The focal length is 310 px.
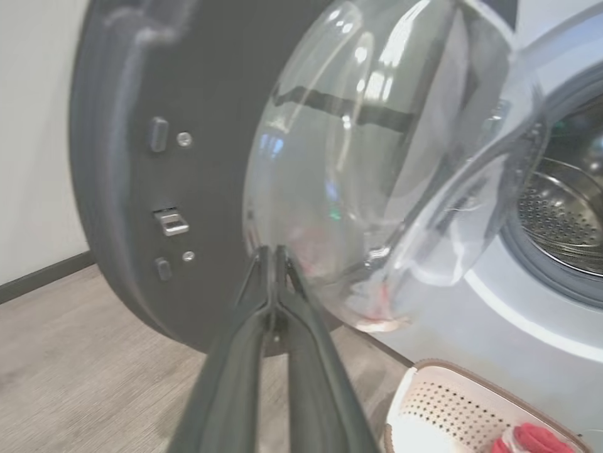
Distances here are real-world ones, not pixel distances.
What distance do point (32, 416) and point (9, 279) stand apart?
1.229 ft

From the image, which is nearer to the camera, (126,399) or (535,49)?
(535,49)

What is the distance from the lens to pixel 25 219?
67.0 cm

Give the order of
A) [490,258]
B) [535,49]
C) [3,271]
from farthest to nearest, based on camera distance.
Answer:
[3,271] → [490,258] → [535,49]

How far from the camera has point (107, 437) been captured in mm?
488

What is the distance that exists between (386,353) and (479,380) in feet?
0.722

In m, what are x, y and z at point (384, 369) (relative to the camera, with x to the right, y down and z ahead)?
(0.178, 0.309, 0.687)

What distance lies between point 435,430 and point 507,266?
1.077ft

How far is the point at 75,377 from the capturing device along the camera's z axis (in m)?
0.558

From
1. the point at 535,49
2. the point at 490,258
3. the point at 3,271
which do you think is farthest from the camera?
the point at 3,271

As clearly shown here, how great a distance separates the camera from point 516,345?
1.753 ft

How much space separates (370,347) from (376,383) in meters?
0.086

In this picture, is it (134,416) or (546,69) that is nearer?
(546,69)

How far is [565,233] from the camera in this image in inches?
17.80

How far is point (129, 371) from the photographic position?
59.3cm

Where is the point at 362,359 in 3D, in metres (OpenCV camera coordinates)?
(0.133, 0.292, 0.698)

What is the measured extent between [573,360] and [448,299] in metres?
0.195

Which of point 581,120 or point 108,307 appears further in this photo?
point 108,307

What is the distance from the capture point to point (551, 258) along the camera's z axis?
47.5cm

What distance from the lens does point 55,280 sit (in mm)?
734

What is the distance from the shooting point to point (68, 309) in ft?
2.224

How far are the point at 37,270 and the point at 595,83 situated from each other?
43.93 inches

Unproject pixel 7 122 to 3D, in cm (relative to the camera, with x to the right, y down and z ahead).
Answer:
(-60.5, -21.4, 57.5)
